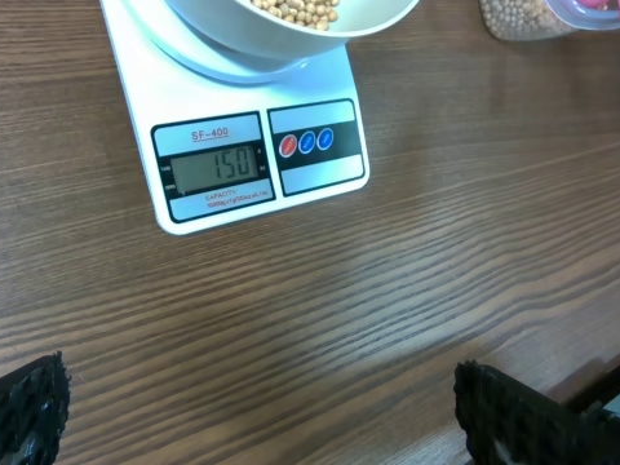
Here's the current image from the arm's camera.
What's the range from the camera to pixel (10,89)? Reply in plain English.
Roughly 20.7 cm.
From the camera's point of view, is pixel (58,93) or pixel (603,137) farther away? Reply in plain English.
Probably pixel (603,137).
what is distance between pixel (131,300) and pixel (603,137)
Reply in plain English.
About 50.9 cm, straight-line.
